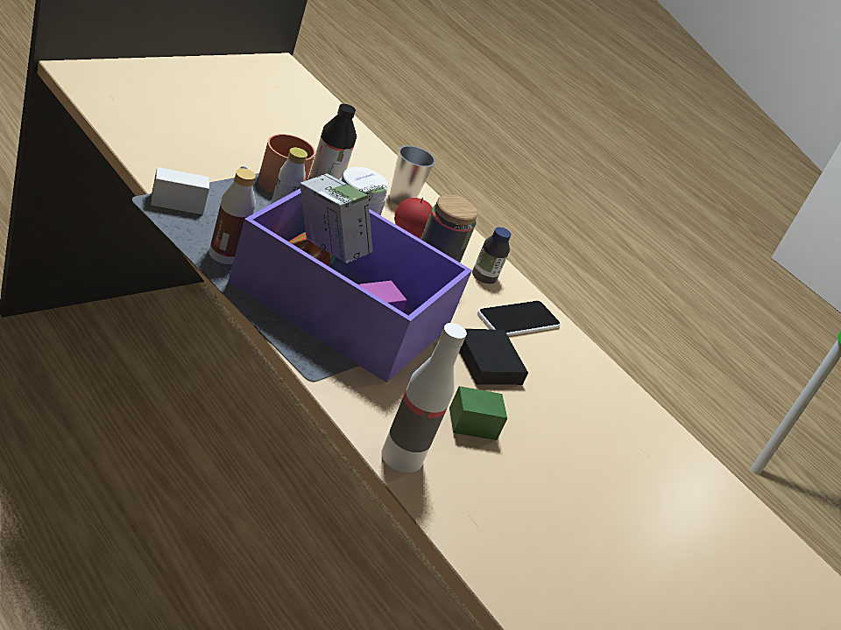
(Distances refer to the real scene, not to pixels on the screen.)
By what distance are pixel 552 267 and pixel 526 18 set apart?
1962 mm

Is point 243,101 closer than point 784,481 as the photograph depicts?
Yes

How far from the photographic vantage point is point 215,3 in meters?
2.27

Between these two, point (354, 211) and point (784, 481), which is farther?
point (784, 481)

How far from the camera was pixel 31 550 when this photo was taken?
201.6 cm

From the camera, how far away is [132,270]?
2.61 meters

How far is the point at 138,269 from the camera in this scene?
2617mm

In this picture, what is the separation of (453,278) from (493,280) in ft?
0.70

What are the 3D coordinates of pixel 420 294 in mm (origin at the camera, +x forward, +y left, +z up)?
(1832, 1, 33)

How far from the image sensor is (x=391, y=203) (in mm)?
2102

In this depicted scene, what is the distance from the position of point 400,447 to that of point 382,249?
420mm

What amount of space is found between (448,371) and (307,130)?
2.990 feet

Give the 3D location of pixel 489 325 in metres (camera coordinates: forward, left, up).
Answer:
(1.880, -0.114, -0.017)

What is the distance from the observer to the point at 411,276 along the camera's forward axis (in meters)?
1.83

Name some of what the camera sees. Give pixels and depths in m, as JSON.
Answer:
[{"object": "bottle", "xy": [424, 404], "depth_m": 1.477}, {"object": "block", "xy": [180, 191], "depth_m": 1.846}]

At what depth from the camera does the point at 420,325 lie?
5.513ft

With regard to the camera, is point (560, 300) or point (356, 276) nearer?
point (356, 276)

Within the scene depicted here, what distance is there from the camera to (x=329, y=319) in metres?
1.69
